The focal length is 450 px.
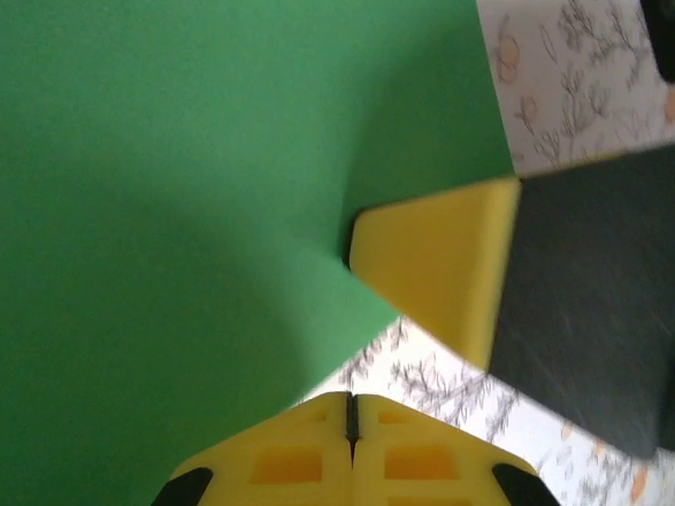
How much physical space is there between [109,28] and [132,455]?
76mm

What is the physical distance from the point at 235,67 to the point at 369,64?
34 millimetres

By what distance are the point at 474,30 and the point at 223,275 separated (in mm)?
97

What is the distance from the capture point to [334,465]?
0.064 m

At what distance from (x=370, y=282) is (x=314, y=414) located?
0.031m

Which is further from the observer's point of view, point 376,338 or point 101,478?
point 376,338

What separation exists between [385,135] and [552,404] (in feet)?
0.229

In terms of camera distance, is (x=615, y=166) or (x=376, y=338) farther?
(x=376, y=338)

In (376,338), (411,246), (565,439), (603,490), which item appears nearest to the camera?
(411,246)

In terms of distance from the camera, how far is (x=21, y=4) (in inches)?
2.66

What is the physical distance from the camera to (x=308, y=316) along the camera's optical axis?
10.5 cm

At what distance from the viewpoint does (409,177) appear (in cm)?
11.7

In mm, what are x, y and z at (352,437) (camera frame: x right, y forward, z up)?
(2, 71, -29)

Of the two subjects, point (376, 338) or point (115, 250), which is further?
point (376, 338)

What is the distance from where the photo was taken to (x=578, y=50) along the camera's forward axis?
0.509 ft

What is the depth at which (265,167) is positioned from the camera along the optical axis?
0.094 meters

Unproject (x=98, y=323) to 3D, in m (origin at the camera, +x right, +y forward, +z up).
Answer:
(-0.041, 0.077, -0.012)

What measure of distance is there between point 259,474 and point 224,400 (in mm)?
28

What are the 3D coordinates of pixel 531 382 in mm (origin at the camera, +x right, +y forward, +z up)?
(34, 78, -23)

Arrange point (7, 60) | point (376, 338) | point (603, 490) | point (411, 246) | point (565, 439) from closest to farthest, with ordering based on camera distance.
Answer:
point (7, 60) → point (411, 246) → point (376, 338) → point (565, 439) → point (603, 490)

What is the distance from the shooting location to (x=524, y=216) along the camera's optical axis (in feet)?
0.249

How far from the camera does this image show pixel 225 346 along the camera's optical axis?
9.3 centimetres

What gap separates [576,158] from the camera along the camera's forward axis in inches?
6.45
